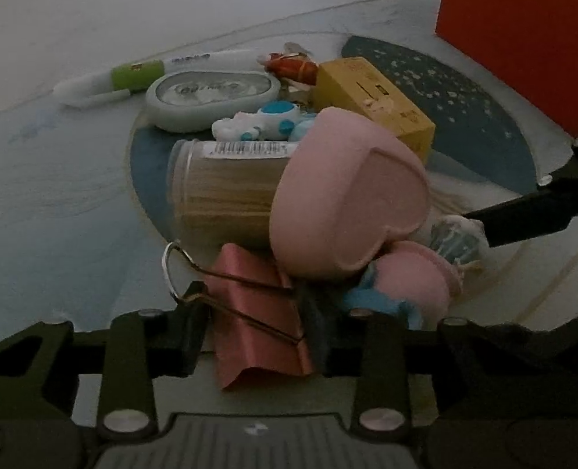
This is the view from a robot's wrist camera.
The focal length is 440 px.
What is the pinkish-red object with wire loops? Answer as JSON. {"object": "binder clip"}
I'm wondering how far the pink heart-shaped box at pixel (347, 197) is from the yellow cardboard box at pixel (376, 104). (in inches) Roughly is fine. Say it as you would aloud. four inches
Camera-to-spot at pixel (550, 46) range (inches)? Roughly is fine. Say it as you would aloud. nine inches
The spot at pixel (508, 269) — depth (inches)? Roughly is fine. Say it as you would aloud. seven inches
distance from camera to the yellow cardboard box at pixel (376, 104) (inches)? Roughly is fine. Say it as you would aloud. eight inches
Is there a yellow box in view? Yes, there is a yellow box in view.
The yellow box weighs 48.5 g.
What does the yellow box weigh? The yellow box weighs 48.5 g.
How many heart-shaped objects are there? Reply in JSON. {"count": 1}
